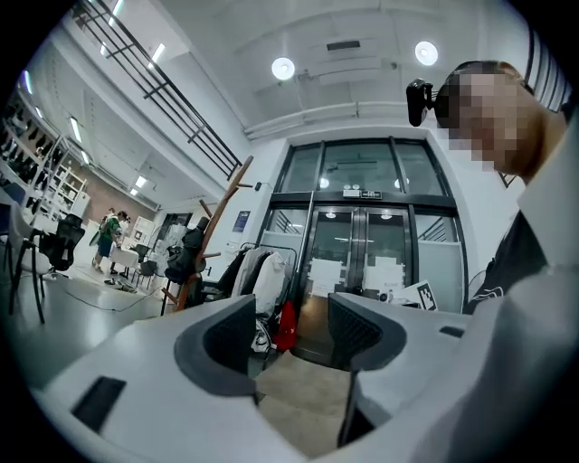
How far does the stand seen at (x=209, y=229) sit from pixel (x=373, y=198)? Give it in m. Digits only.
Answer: 2.2
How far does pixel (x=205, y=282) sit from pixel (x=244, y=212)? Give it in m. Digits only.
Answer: 1.4
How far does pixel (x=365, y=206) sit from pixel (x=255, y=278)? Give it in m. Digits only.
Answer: 1.9
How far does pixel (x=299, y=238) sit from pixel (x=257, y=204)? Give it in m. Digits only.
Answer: 1.0
